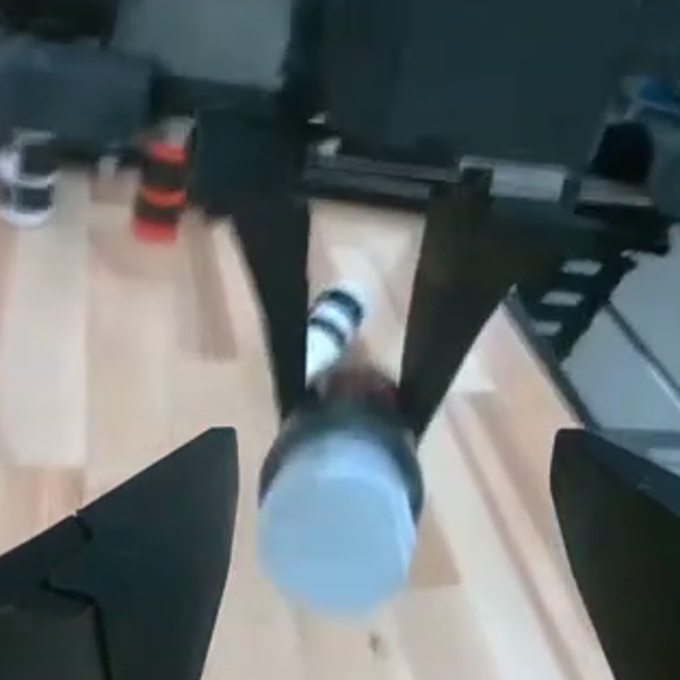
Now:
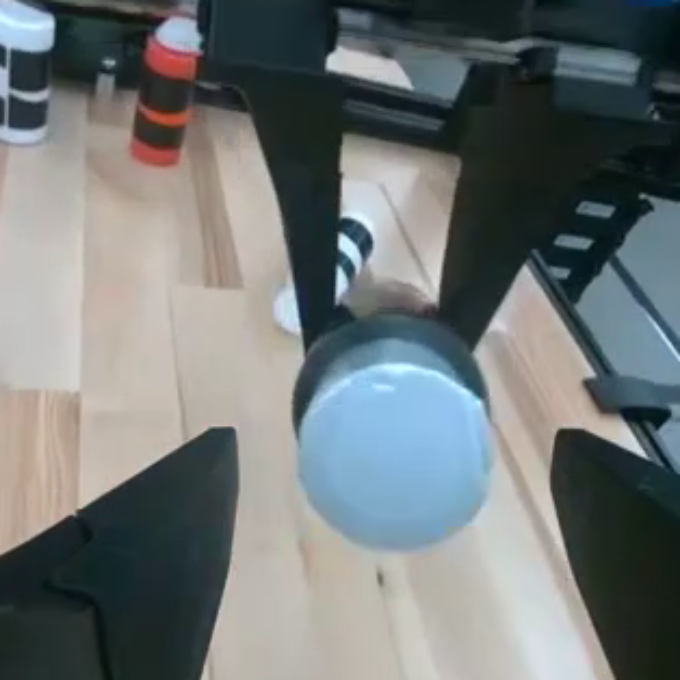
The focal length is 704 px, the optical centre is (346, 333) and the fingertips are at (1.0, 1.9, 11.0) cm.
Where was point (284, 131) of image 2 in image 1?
[258, 244]
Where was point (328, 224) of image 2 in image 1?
[296, 321]
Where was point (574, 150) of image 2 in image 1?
[517, 250]
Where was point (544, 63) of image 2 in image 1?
[481, 184]
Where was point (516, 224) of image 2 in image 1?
[467, 313]
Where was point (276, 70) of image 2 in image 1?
[250, 197]
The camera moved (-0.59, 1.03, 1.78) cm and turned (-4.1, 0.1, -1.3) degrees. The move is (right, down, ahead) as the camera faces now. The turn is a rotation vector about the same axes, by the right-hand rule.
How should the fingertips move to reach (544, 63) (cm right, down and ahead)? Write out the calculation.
Match in image 1: (481, 184)
Lens distortion: small
Without the rotation = (481, 184) rotated by (4.1, -0.1, 1.3) degrees = (486, 134)
Parallax in y = 134 - 63 = 71 px
Pixels from centre = 134 - 333 = -199 px
Depth = (focal length × move down - pixels from centre × move ahead) / parallax = (704 × 1.03 - (-199) × 1.78) / 71 = (725.12 - (-354.22)) / 71 = 1079.34 / 71 = 15.2 cm
Right of the camera = (x - centre x) × depth / focal length = (544 - 346) × 15.2 / 704 = 4.3 cm
Down from the camera = (y - centre y) × depth / focal length = (63 - 333) × 15.2 / 704 = -5.8 cm
From the fingertips = (right, down, depth) - fingertips = (4.3, -5.8, 15.2) - (1.0, 1.9, 11.0) = (3.3, -7.7, 4.2) cm
Would closing now pinch that exact spot? no
